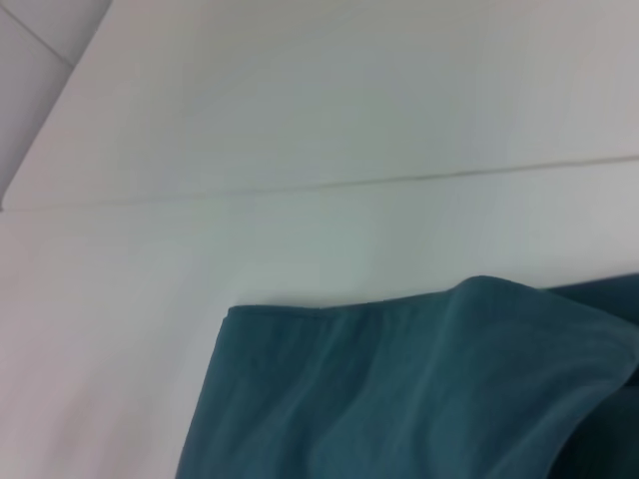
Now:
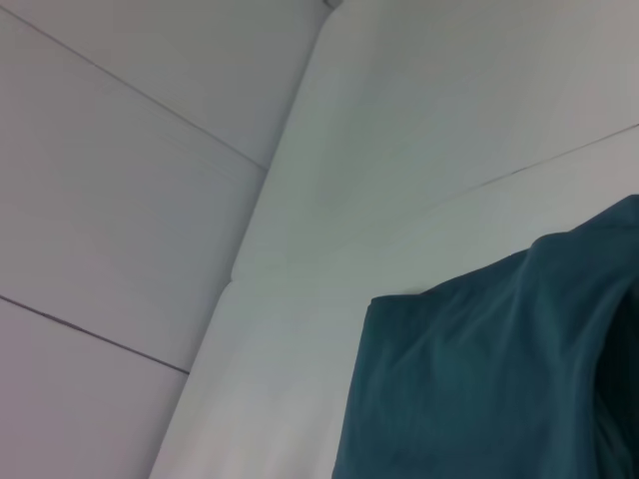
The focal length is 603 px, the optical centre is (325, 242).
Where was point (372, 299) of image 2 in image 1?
[230, 309]
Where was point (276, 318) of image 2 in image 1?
[64, 288]
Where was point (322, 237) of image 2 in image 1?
[153, 188]
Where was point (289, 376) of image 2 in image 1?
[78, 382]
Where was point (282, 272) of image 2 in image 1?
[81, 222]
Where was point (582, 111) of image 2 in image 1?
[570, 121]
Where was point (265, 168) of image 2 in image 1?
[68, 66]
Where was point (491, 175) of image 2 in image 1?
[427, 172]
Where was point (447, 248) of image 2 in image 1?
[354, 259]
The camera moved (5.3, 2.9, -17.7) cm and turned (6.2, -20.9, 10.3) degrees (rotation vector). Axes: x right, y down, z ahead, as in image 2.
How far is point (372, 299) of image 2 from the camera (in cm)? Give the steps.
In image 1: (230, 309)
Lens distortion: small
Without the rotation = (230, 309) rotated by (-6.2, 20.9, -10.3) degrees = (472, 374)
Parallax in x = 472 - 372 = 100 px
Pixels from centre = 472 - 325 = 147 px
Depth = (focal length · move right - pixels from centre · move ahead) / parallax = (603 · 5.3 - 147 · (-17.7)) / 100 = (3195.9 - (-2601.9)) / 100 = 5797.8 / 100 = 58.0 cm
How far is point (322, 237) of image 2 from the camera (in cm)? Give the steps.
In image 1: (153, 188)
Lens distortion: small
Without the rotation = (153, 188) rotated by (-6.2, 20.9, -10.3) degrees = (376, 265)
Parallax in x = 376 - 322 = 54 px
Pixels from centre = 376 - 325 = 51 px
Depth = (focal length · move right - pixels from centre · move ahead) / parallax = (603 · 5.3 - 51 · (-17.7)) / 54 = (3195.9 - (-902.7)) / 54 = 4098.6 / 54 = 75.9 cm
